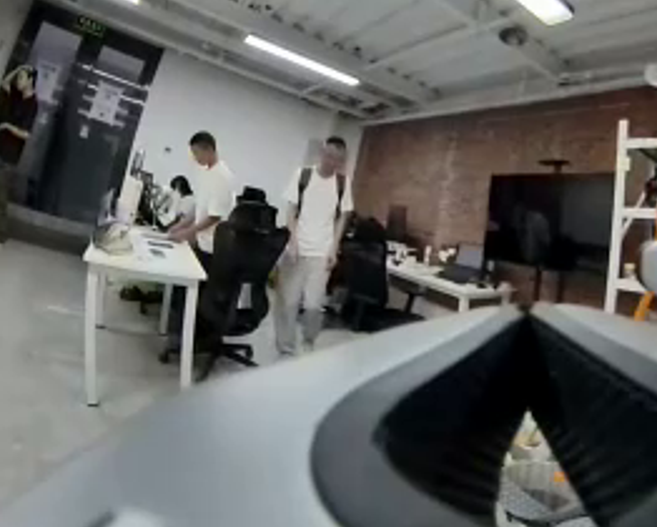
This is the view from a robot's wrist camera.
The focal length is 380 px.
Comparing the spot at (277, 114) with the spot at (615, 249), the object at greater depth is the spot at (277, 114).
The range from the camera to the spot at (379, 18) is two hundred eighty-six centimetres.
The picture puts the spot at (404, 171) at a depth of four hundred sixty-six centimetres.
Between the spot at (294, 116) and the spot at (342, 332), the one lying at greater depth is the spot at (294, 116).
